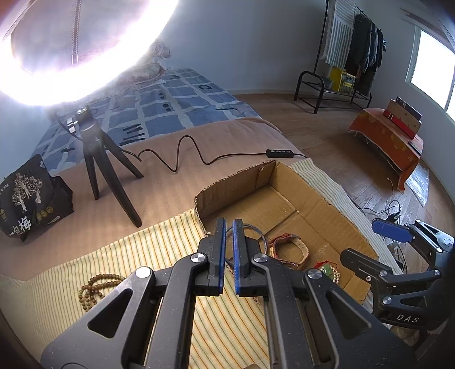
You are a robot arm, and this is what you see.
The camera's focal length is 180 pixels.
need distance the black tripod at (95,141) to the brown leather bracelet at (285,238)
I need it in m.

That's roughly 0.31 meters.

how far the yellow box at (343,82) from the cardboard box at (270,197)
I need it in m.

Straight line: 2.07 meters.

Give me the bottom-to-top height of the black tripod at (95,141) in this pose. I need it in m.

It's 0.18 meters tall.

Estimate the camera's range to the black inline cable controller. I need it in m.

0.41 meters, roughly.

